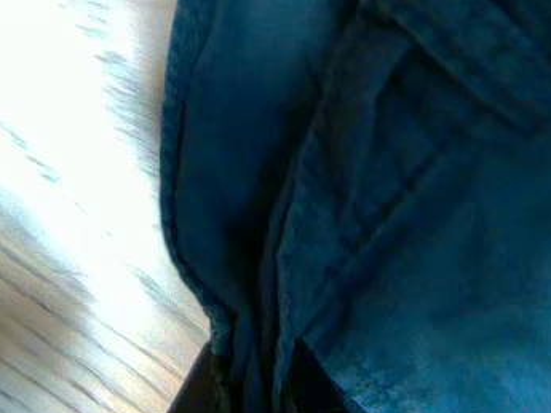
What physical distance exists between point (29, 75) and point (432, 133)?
0.236 feet

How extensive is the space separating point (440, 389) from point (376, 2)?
0.271ft

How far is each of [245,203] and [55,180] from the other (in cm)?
3.6

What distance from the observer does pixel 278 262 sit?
0.098m

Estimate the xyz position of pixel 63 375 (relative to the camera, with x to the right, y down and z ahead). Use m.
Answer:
(-0.048, 0.038, 0.117)

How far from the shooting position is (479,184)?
0.323 feet

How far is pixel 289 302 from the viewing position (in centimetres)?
10.0

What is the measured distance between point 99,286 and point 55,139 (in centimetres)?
3.3

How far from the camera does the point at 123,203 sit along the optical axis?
0.100m

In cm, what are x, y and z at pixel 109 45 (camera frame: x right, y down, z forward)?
(-2.9, -2.8, 8.7)

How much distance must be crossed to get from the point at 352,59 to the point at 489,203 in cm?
3.9

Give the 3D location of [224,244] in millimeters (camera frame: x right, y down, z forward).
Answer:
(-10, 7, 98)

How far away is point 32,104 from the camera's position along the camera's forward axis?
0.090 m

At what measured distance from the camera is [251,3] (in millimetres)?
84

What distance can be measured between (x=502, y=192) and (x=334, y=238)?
0.033 metres

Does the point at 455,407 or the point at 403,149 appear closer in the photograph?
the point at 403,149

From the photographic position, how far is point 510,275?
105mm

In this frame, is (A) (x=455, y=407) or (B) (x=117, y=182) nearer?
(B) (x=117, y=182)

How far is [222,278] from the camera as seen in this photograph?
3.90 inches

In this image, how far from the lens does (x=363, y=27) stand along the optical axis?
0.283ft
